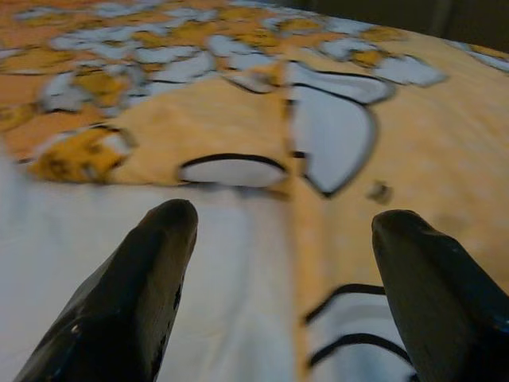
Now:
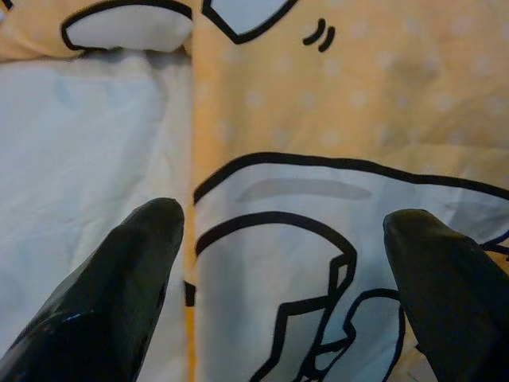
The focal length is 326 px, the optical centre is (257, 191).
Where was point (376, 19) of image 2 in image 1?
[422, 185]
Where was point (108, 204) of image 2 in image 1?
[229, 318]
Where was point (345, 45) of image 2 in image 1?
[402, 203]
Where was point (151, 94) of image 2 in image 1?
[248, 224]
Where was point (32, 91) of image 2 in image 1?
hidden
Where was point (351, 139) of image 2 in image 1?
hidden
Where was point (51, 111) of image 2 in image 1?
hidden
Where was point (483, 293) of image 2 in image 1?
on the gripper
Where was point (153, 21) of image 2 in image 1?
[251, 169]
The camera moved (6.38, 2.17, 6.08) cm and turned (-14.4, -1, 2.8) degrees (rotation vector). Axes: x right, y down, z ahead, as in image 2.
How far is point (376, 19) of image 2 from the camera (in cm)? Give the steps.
In image 1: (422, 185)
Lens distortion: small
With the camera's turn undone = (422, 185) rotated by (14.4, 1, -2.8) degrees = (434, 92)
Disparity in y = 92 − 19 = 73 px
Pixels from centre = 92 − 191 = -99 px
Depth = (focal length × move down − pixels from centre × move ahead) / disparity = (326 × 2.17 − (-99) × 6.08) / 73 = (707.42 − (-601.92)) / 73 = 1309.34 / 73 = 17.9 cm
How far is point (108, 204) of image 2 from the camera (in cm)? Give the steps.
In image 1: (229, 318)
Lens distortion: small
With the camera's turn undone = (229, 318) rotated by (14.4, 1, -2.8) degrees = (240, 231)
Disparity in x = 240 − 108 = 132 px
Pixels from centre = 240 − 257 = -17 px
Depth = (focal length × move right − pixels from centre × move ahead) / disparity = (326 × 6.38 − (-17) × 6.08) / 132 = (2079.88 − (-103.36)) / 132 = 2183.24 / 132 = 16.5 cm
